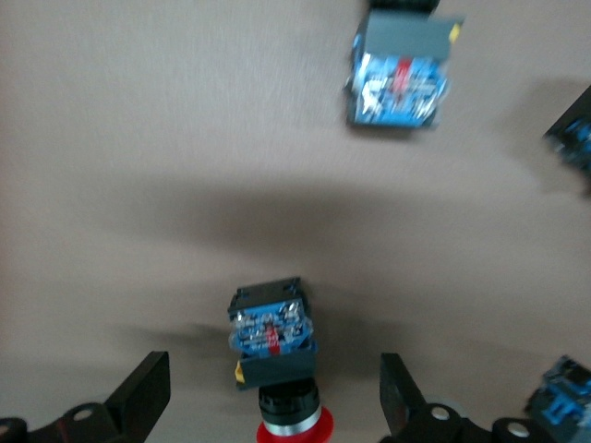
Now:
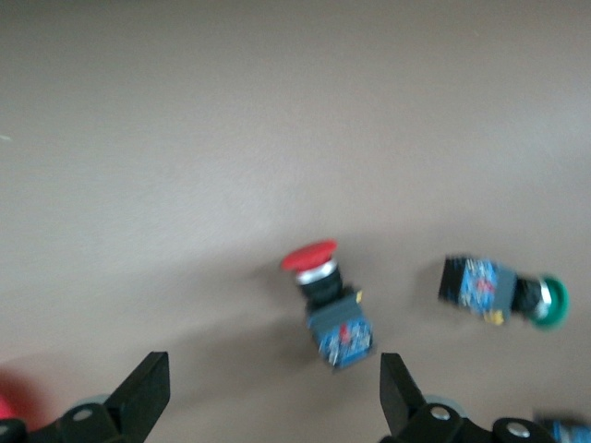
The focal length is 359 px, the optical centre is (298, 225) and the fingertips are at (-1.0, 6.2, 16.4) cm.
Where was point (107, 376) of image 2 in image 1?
out of view
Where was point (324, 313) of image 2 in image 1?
[389, 22]
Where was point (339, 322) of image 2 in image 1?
[402, 52]
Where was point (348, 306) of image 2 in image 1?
[431, 34]
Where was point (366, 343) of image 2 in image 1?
[425, 112]
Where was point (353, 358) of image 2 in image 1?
[397, 123]
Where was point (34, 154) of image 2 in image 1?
out of view
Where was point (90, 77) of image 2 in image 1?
out of view
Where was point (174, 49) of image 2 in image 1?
out of view
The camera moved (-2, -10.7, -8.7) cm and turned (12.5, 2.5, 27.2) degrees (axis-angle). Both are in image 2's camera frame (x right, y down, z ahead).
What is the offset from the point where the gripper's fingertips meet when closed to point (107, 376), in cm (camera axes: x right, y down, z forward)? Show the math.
Match in image 1: out of view, so can't triangulate
Depth ~ 23.5 cm
Right of the camera ~ -12.6 cm
Down from the camera ~ 10.0 cm
From the fingertips = (right, down, depth) - fingertips = (-12.6, 10.0, 23.5) - (-1.0, 6.2, 16.4) = (-11.6, 3.8, 7.1) cm
Between the fingers? no
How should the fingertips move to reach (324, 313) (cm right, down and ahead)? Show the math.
Match in image 1: (389, 22)
Lens distortion: small
Corrected for the turn = (389, 22) rotated by (-12.5, -2.5, -27.2) degrees = (290, 101)
Parallax in y = 101 - 313 = -212 px
Pixels from centre = 101 - 225 = -124 px
Depth = (focal length * move down - pixels from centre * move ahead) / parallax = (359 * (-10.7) - (-124) * (-8.7)) / (-212) = (-3841.3 - 1078.8) / (-212) = -4920.1 / (-212) = 23.2 cm
Right of the camera = (x - centre x) * depth / focal length = (324 - 298) * 23.2 / 359 = 1.7 cm
Down from the camera = (y - centre y) * depth / focal length = (313 - 225) * 23.2 / 359 = 5.7 cm
From the fingertips = (right, down, depth) - fingertips = (1.7, 5.7, 23.2) - (-1.0, 6.2, 16.4) = (2.7, -0.5, 6.8) cm
Between the fingers? no
